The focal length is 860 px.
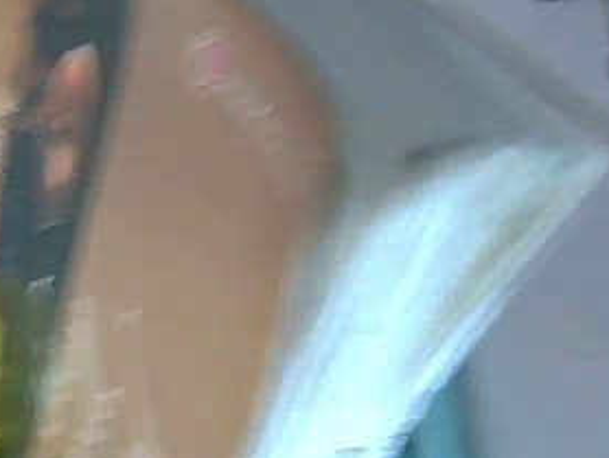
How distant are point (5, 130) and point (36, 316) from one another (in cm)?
4.0

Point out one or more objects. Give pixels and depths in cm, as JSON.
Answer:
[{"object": "brown book", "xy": [167, 191], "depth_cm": 13.2}]

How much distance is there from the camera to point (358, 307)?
0.111 m

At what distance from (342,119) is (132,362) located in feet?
0.219

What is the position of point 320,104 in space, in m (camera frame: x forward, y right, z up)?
(0.103, 0.002, 0.015)

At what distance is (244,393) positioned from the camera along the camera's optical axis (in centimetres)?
11.9

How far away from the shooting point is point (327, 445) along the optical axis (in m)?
0.132

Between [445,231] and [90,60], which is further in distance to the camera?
[90,60]

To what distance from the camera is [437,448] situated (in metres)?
0.498

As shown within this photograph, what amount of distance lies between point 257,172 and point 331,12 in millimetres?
26

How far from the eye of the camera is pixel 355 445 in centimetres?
13.8

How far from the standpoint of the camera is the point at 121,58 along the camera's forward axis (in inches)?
5.55

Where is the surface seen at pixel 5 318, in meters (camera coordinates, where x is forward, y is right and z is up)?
(0.195, -0.067, -0.020)

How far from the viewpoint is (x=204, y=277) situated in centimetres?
12.6

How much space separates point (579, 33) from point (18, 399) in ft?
1.129

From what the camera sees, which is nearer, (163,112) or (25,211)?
(163,112)

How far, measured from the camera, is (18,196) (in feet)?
0.600

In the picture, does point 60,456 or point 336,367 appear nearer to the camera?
point 336,367
